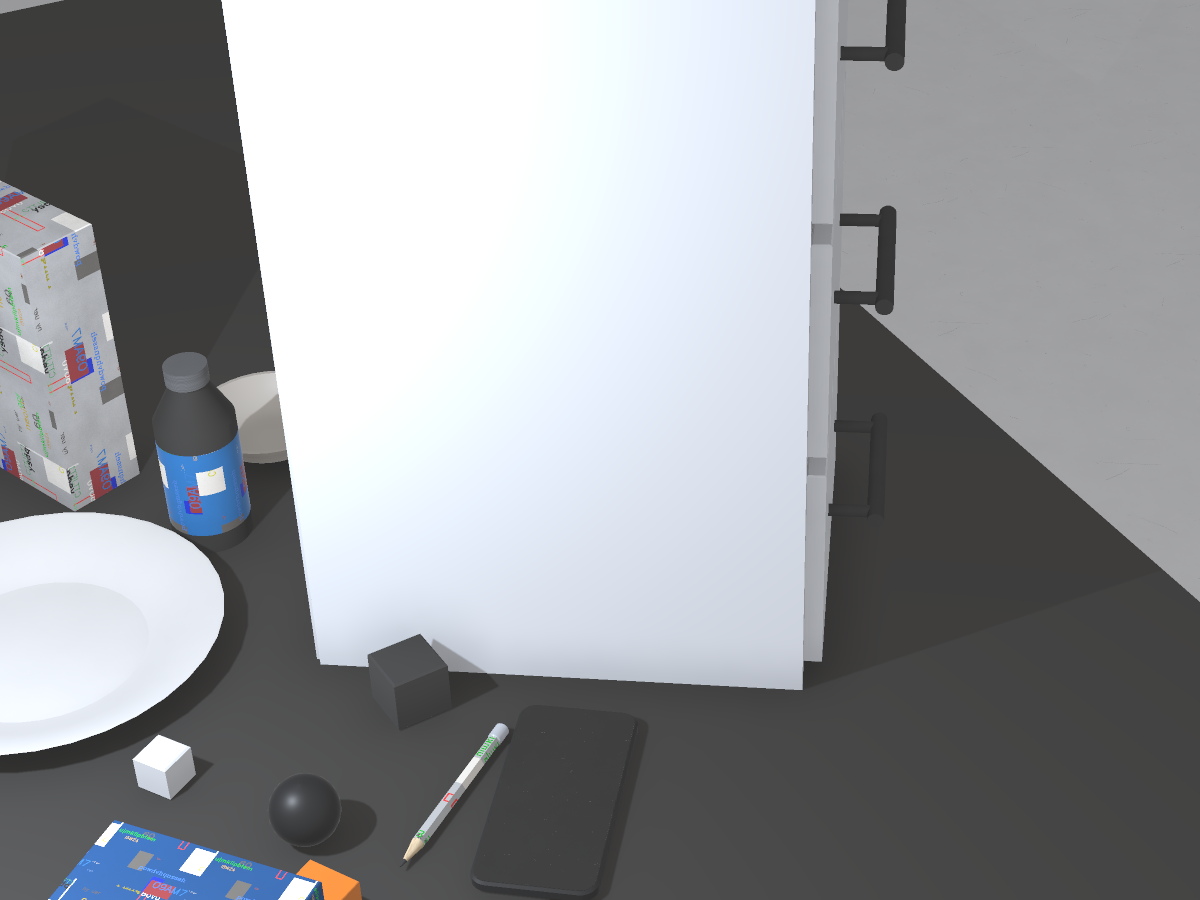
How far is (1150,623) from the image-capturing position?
144.4 centimetres

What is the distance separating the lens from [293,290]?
127.8cm

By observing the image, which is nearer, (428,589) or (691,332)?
(691,332)

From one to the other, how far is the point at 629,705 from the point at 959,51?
236.1 centimetres

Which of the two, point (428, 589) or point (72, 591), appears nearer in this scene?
point (428, 589)

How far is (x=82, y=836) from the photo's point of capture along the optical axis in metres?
1.321

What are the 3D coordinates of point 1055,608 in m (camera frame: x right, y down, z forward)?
(0.299, 0.104, 1.461)

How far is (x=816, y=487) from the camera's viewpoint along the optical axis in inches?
52.38

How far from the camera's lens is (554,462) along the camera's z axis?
4.349 ft

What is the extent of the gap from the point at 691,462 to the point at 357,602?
245 mm

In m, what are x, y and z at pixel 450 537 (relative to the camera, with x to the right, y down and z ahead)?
(-0.092, 0.054, 1.368)

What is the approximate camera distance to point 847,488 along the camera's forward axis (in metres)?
1.578

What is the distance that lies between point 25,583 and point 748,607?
1.657 ft

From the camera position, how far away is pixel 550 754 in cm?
135.2

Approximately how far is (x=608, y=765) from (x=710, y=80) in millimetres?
425

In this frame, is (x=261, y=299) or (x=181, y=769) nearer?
(x=181, y=769)

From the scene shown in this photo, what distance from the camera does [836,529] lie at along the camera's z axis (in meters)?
1.540
